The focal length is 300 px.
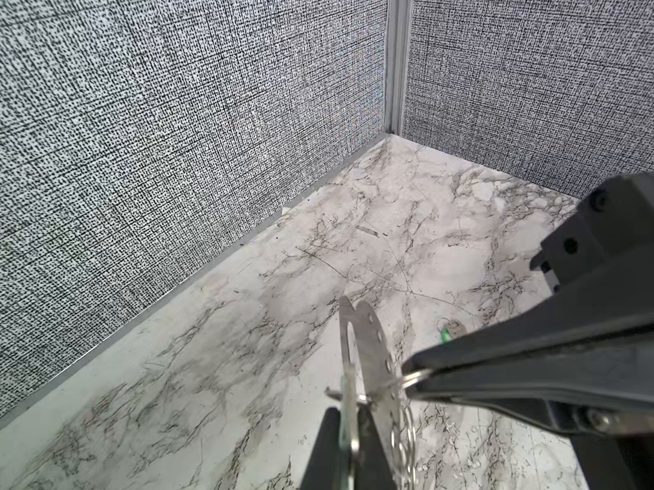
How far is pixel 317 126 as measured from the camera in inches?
23.72

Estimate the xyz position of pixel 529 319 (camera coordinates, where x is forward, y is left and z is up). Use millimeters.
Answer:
(83, -58, -20)

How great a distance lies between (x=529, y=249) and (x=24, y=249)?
65.3cm

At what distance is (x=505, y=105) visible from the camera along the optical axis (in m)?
0.588

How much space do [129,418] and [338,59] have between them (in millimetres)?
612

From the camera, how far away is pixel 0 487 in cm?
31.9

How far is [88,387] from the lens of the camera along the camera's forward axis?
0.379 metres

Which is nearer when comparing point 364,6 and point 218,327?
point 218,327

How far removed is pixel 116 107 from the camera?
1.184ft

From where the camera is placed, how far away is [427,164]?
62.9cm

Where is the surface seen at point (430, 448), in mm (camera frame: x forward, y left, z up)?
(296, -106, -194)

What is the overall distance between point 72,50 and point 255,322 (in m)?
0.332

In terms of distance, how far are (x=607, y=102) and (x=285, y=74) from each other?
0.537m

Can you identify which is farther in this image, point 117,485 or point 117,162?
point 117,162

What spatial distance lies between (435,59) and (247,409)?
69.2 centimetres

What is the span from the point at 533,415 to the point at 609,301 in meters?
0.048

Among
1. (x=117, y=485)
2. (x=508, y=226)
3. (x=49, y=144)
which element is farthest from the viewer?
(x=508, y=226)

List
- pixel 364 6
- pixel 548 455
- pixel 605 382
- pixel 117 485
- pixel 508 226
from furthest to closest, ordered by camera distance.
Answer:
pixel 364 6
pixel 508 226
pixel 117 485
pixel 548 455
pixel 605 382

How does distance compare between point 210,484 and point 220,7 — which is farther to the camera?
point 220,7

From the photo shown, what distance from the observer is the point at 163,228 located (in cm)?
45.5

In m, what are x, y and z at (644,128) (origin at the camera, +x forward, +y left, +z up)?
(0.465, -0.519, 0.179)

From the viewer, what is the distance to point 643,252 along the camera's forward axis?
82 mm

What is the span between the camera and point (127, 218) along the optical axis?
0.416m
